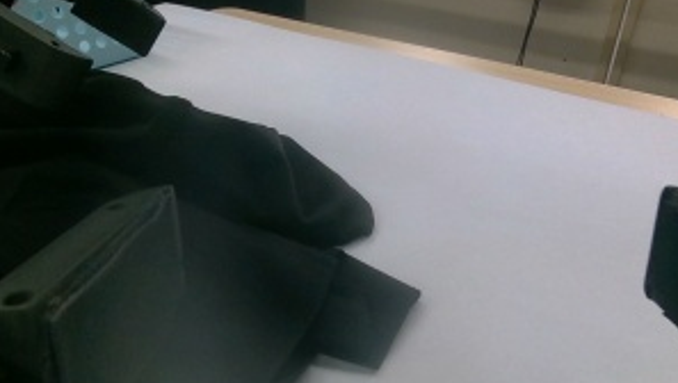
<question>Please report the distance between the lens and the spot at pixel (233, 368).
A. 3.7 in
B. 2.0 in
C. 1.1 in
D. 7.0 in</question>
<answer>D</answer>
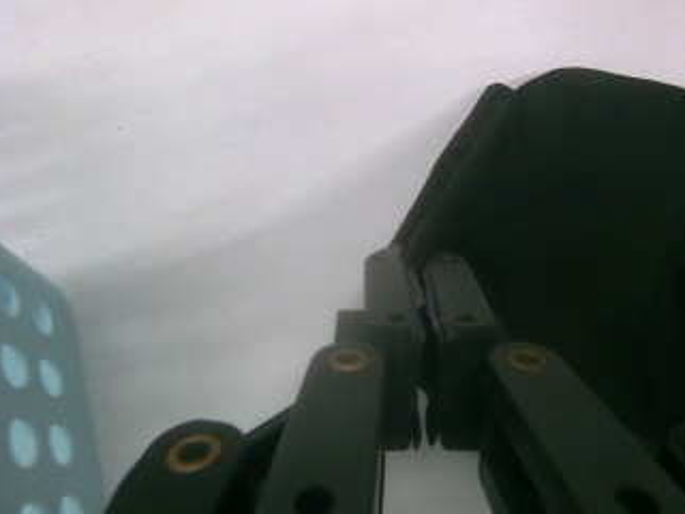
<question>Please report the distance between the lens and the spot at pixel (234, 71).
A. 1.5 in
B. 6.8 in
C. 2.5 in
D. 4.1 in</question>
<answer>B</answer>
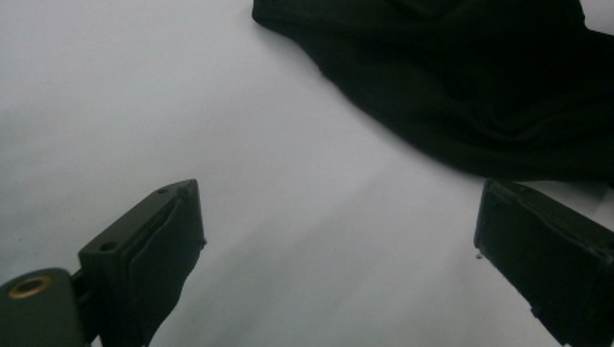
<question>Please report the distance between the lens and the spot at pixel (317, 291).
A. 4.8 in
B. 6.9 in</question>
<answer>A</answer>
